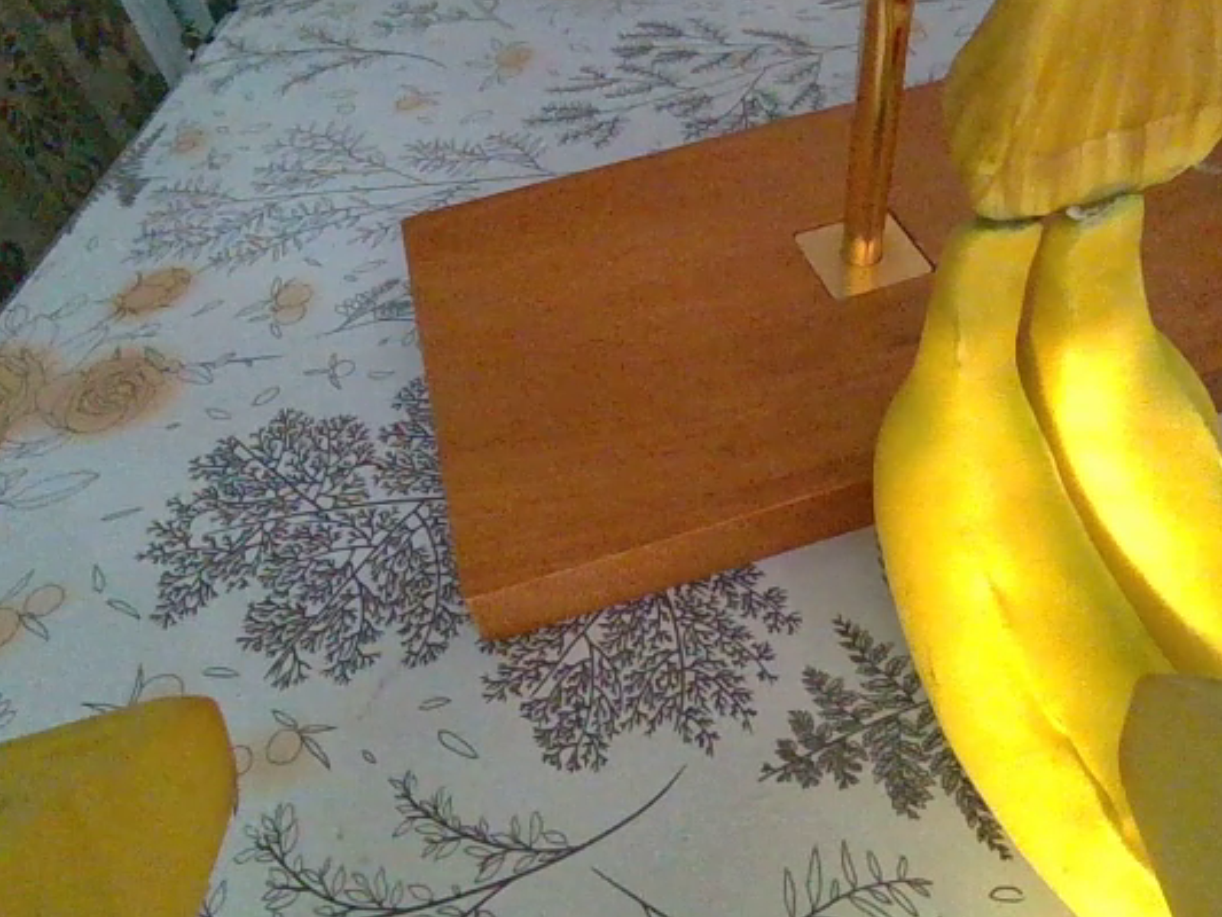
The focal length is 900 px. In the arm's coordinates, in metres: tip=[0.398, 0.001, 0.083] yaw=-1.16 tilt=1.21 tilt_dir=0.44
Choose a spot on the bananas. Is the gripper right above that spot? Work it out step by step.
Bananas: pixel (1039, 542)
Going straight down, the gripper lands at: (712, 902)
Error right in the picture ≈ 0.055 m
Error up in the picture ≈ 0.038 m
Picture right, in the arm's axes = (cos(yaw), sin(yaw)) = (cos(-1.16), sin(-1.16)) = (0.399, -0.917)
Picture up, in the arm's axes = (-sin(yaw), cos(yaw)) = (0.917, 0.399)
Move = error right × picture right + error up × picture up = 0.055 × (0.399, -0.917) + 0.038 × (0.917, 0.399) = (0.057, -0.035) m
Target = tip + move = (0.398, 0.001) + (0.057, -0.035) = (0.455, -0.034) m
Length of the move = √(0.057² + (-0.035)²) = 0.067 m
Lined up (within 0.02 m)? 0.067 ≥ 0.02, so no
